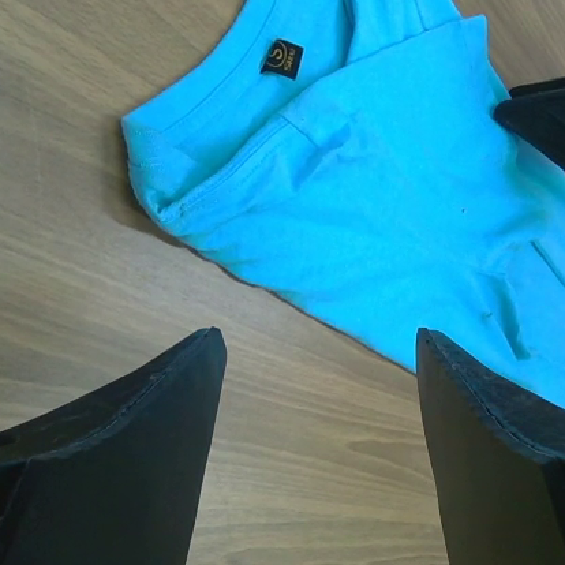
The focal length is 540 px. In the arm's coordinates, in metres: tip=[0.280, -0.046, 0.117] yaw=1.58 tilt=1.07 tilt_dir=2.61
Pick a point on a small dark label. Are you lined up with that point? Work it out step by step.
Small dark label: at (284, 55)
Going straight down, the gripper lands at: (152, 312)
Offset right in the picture: about 0.062 m
Offset up in the picture: about 0.121 m
Picture right, in the arm's axes = (cos(yaw), sin(yaw)) = (cos(1.58), sin(1.58)) = (-0.009, 1.000)
Picture up, in the arm's axes = (-sin(yaw), cos(yaw)) = (-1.000, -0.009)
Move = offset right * picture right + offset up * picture up = 0.062 * (-0.009, 1.000) + 0.121 * (-1.000, -0.009) = (-0.122, 0.061) m
New position = tip + move = (0.280, -0.046) + (-0.122, 0.061) = (0.158, 0.015) m
Distance to move = sqrt((-0.122)^2 + 0.061^2) = 0.136 m
Lined up (within 0.02 m)? 0.136 >= 0.02, so no
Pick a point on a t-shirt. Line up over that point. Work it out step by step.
T-shirt: at (332, 160)
Going straight down, the gripper lands at: (152, 312)
Offset right in the picture: about 0.091 m
Offset up in the picture: about 0.074 m
Picture right, in the arm's axes = (cos(yaw), sin(yaw)) = (cos(1.58), sin(1.58)) = (-0.009, 1.000)
Picture up, in the arm's axes = (-sin(yaw), cos(yaw)) = (-1.000, -0.009)
Move = offset right * picture right + offset up * picture up = 0.091 * (-0.009, 1.000) + 0.074 * (-1.000, -0.009) = (-0.075, 0.090) m
New position = tip + move = (0.280, -0.046) + (-0.075, 0.090) = (0.205, 0.044) m
Distance to move = sqrt((-0.075)^2 + 0.090^2) = 0.117 m
Lined up to begin with (within 0.02 m)? 0.117 >= 0.02, so no
